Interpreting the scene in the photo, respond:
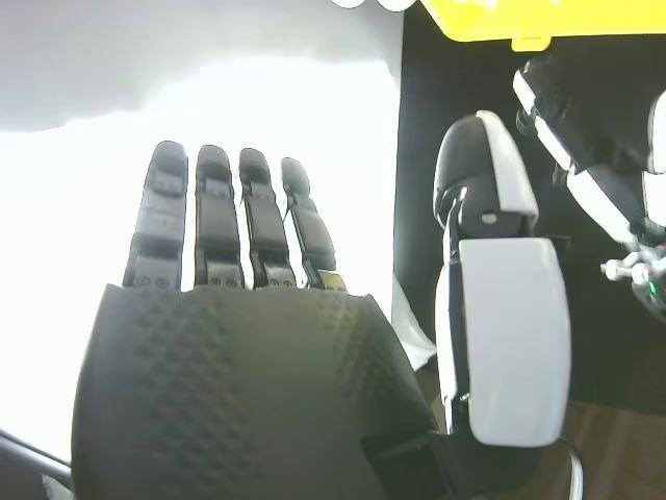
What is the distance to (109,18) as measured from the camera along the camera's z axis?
26.0 cm

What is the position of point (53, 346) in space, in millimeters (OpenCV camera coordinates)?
(-274, 84, 307)

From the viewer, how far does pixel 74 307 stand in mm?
308

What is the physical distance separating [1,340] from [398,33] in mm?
558

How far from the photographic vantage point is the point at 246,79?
33.7 cm

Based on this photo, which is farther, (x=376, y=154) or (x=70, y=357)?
(x=376, y=154)

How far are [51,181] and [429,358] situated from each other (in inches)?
28.94

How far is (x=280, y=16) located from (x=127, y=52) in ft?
0.517

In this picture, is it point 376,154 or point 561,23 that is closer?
point 561,23

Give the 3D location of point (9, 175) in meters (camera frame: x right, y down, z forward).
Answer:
(-0.266, -0.068, 0.255)

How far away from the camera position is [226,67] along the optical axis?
323 mm

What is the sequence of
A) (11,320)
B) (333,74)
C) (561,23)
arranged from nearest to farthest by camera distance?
(561,23) → (11,320) → (333,74)

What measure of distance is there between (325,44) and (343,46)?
0.028 metres

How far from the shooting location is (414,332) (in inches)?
28.20

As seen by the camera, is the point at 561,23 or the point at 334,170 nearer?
the point at 561,23

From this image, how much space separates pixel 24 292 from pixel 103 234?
3.25 inches

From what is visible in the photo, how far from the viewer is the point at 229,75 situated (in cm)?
32.7

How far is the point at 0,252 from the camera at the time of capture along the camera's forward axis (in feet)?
0.874

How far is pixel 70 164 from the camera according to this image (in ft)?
0.903

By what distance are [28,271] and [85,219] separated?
66 millimetres

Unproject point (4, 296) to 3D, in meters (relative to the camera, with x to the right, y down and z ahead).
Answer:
(-0.293, 0.032, 0.277)

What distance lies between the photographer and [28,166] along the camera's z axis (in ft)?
0.854

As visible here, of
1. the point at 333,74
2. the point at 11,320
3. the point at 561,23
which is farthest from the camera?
the point at 333,74
